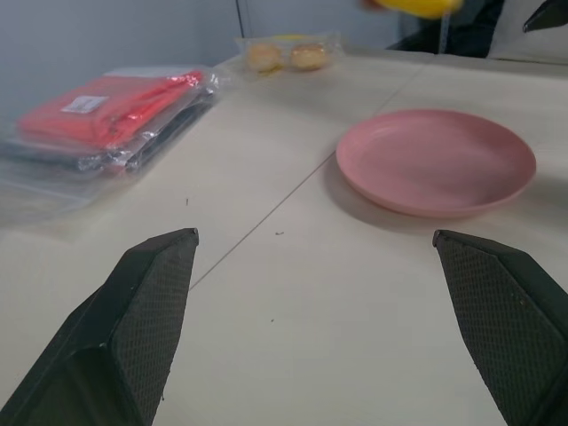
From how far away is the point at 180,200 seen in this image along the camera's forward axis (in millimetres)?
398

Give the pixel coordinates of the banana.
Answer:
(414, 6)

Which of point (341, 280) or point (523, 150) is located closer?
point (341, 280)

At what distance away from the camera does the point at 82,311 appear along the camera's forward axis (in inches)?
2.47

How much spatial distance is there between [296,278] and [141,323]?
0.23 metres

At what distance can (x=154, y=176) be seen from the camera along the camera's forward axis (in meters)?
0.44

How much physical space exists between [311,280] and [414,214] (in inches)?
4.45

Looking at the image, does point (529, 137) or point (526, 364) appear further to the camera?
point (529, 137)

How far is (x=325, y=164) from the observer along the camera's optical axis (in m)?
0.41

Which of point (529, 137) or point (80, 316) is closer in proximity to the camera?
point (80, 316)

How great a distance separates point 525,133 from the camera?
41.4 cm

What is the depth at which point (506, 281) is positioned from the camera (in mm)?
71

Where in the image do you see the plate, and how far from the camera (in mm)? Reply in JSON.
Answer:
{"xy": [434, 161], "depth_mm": 380}

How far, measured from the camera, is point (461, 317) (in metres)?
0.09

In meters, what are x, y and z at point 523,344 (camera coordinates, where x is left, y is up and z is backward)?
(-0.046, -0.025, -0.066)

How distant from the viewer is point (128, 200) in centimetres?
40.8

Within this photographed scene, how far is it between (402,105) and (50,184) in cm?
50.0

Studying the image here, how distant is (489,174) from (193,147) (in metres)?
0.36

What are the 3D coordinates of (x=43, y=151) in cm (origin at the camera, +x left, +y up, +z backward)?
(33.4, 8.7, -48.0)
